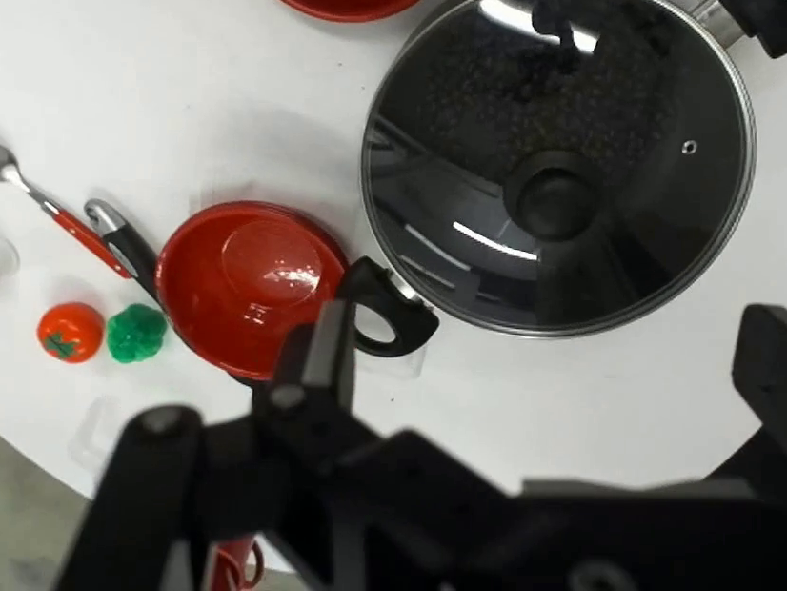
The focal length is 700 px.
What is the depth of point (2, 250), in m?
0.650
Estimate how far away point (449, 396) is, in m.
0.683
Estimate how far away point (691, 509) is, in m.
0.095
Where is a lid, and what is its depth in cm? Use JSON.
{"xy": [620, 248], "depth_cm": 49.8}
